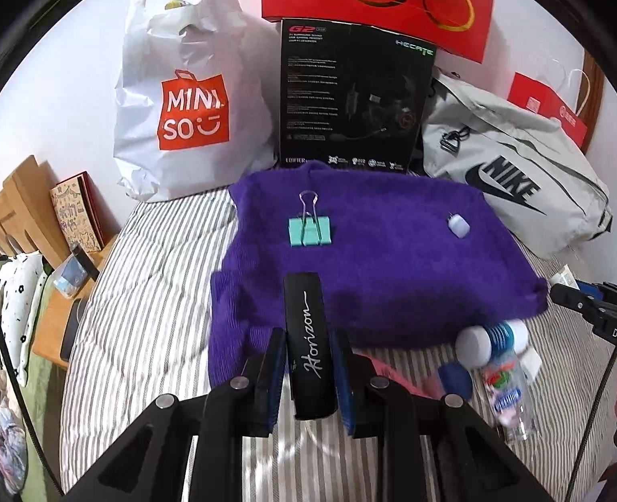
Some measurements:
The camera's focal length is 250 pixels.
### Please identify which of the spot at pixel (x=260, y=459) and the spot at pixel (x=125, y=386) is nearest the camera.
spot at pixel (x=260, y=459)

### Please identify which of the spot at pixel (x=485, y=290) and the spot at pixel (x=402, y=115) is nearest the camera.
spot at pixel (x=485, y=290)

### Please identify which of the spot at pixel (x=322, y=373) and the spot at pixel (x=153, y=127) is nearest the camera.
spot at pixel (x=322, y=373)

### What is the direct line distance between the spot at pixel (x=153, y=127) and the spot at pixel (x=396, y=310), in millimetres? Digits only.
329

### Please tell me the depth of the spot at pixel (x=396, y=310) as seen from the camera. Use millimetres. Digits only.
205

